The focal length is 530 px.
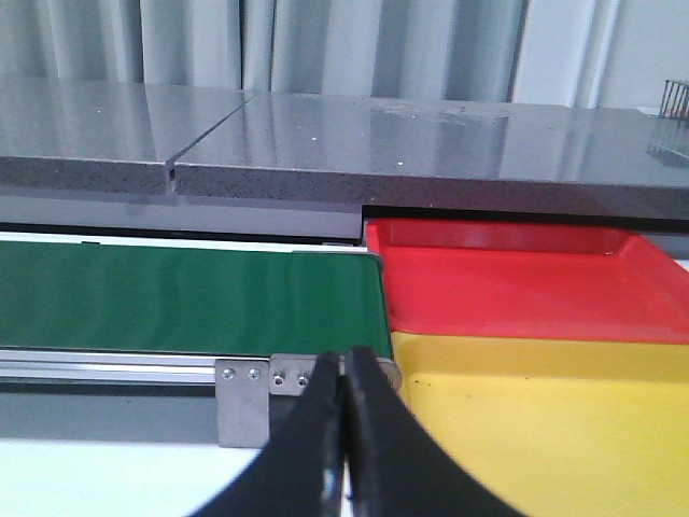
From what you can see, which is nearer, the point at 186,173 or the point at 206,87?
the point at 186,173

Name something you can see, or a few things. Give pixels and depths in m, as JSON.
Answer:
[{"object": "yellow tray", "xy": [538, 421], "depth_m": 0.376}, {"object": "red tray", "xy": [517, 292], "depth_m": 0.552}]

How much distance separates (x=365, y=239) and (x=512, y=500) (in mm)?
352

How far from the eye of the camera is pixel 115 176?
609 millimetres

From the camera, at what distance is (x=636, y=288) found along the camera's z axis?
57.1 cm

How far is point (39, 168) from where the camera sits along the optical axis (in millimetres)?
608

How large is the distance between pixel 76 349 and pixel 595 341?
371mm

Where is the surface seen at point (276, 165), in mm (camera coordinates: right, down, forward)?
(-76, -94, 619)

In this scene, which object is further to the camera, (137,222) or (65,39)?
(65,39)

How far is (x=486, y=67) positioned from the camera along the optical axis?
1186 millimetres

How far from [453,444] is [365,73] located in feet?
3.170

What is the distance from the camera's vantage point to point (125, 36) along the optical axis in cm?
114.7

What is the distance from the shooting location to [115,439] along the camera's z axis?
0.350 meters

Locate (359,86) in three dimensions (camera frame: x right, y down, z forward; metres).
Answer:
(0.040, -0.356, 1.187)

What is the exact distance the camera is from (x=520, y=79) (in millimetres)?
1167

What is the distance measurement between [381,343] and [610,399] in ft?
0.632

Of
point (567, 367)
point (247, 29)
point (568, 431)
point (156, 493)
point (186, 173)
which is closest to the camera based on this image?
point (156, 493)

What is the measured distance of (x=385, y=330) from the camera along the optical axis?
1.171 feet
